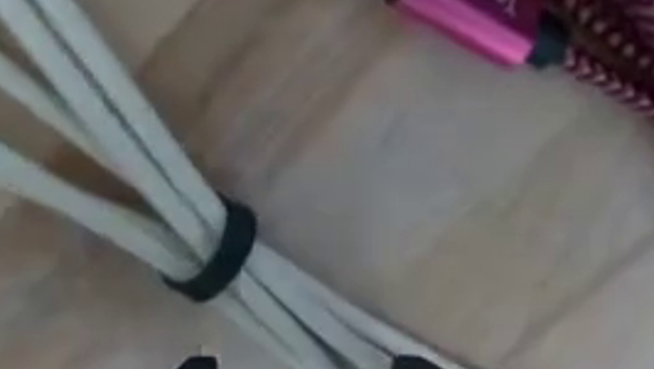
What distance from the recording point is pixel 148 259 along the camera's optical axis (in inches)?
3.81

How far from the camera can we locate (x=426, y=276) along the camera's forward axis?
116mm

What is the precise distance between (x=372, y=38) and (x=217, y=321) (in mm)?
44

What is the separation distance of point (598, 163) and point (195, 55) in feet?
0.188

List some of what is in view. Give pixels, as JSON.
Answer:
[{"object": "black band", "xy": [217, 254]}]

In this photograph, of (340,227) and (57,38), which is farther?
(340,227)

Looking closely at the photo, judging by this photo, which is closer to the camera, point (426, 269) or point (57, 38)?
point (57, 38)

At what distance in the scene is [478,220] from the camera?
0.114m

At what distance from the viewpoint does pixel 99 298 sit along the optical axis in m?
0.105

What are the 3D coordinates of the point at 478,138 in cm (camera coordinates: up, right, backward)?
(0.6, 1.9, -10.9)

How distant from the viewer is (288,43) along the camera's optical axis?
0.097 m

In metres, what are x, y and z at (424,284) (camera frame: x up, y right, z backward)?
(-0.014, 0.014, -0.116)

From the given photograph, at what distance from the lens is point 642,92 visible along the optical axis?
4.11 inches

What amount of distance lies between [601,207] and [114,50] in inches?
2.78

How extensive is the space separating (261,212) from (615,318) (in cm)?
5.9

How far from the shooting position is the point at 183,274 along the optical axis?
0.098m

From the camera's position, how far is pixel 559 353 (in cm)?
12.7
